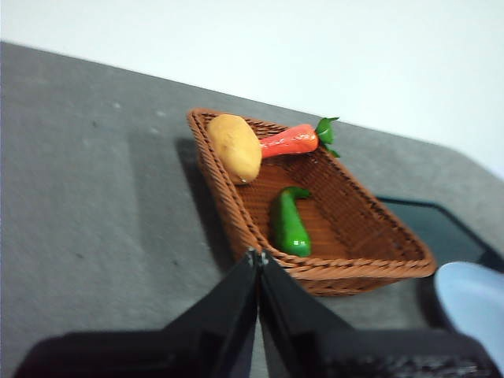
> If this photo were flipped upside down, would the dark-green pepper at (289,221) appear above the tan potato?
yes
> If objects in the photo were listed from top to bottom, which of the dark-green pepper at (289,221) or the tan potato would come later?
the dark-green pepper
